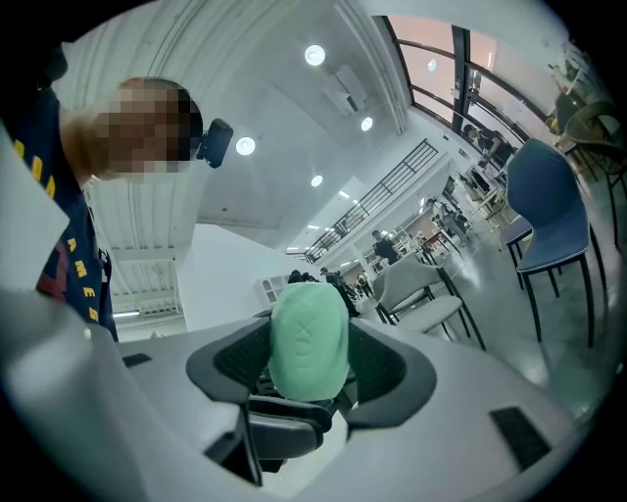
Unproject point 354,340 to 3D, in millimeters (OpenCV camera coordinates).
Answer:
(27, 59, 83)

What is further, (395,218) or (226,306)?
(395,218)

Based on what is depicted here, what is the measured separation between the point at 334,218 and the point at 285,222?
2255mm

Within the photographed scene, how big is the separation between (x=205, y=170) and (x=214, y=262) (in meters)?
2.080

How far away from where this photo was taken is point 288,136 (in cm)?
389.5

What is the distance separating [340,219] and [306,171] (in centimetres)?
241.9

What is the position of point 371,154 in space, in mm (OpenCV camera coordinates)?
(2501, -3916, 5330)

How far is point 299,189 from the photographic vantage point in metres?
5.686

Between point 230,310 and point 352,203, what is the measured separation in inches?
224.48

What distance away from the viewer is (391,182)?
4.959m

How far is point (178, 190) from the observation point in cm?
123.0

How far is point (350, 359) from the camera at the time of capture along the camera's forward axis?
8.4 cm

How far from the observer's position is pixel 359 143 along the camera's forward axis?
4827 mm

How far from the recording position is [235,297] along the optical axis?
8.469 ft

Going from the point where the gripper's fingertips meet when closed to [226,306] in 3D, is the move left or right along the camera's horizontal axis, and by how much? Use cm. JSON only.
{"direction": "left", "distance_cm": 150.5}

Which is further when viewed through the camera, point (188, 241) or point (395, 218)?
point (395, 218)

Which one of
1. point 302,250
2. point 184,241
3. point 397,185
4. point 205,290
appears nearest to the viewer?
point 184,241

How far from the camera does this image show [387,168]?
5049mm

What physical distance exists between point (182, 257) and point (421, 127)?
7381 millimetres

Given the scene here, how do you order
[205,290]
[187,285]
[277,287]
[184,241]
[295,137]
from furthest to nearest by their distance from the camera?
[295,137] → [277,287] → [205,290] → [184,241] → [187,285]

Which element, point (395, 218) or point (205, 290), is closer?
point (205, 290)

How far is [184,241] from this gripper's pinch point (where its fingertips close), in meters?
2.438

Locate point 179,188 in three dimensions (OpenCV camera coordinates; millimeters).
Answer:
(-1424, -642, 1217)

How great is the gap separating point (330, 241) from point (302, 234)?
146.9cm

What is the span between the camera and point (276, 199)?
5.643 m

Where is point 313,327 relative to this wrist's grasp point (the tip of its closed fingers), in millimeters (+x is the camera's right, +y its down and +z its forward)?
(8, -4, -22)

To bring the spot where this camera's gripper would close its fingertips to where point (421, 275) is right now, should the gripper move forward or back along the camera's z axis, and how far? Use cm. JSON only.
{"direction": "forward", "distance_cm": 81.5}
